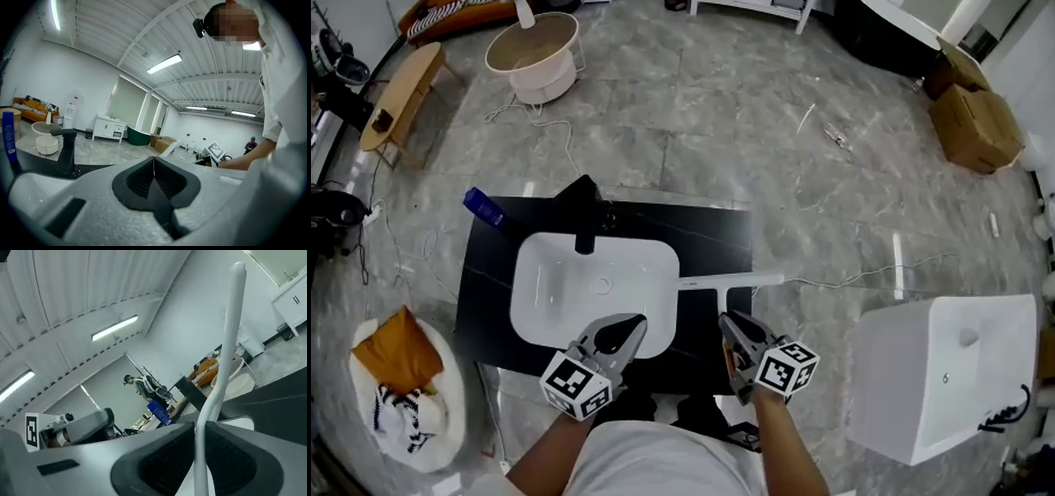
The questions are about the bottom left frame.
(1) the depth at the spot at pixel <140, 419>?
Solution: 14.1 feet.
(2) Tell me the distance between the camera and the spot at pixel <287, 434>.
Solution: 0.5 feet.
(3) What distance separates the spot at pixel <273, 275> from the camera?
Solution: 4.6 feet.
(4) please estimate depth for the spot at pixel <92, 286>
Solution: 6.8 feet.
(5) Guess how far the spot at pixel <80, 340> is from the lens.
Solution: 10.4 feet.
